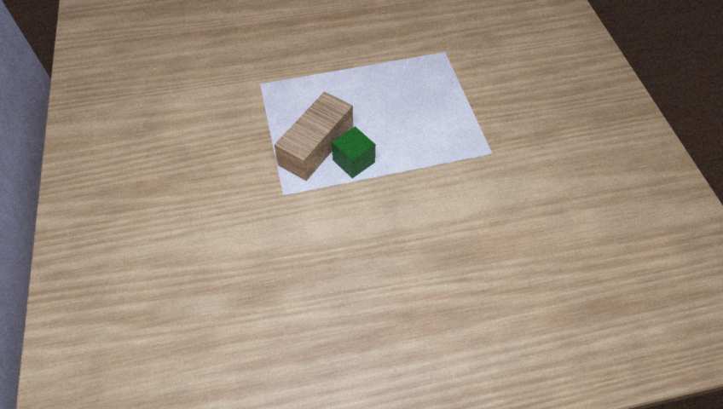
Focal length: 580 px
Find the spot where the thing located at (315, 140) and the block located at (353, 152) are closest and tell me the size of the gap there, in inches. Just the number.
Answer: 0.4
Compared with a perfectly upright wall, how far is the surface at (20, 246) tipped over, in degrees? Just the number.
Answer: 0
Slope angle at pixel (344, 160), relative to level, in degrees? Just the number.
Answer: 89
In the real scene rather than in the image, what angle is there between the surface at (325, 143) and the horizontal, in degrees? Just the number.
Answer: 89
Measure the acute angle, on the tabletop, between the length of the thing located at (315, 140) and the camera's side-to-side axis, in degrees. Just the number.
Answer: 57
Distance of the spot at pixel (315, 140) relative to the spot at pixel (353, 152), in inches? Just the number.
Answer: 2.0
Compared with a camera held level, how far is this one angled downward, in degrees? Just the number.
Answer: 57
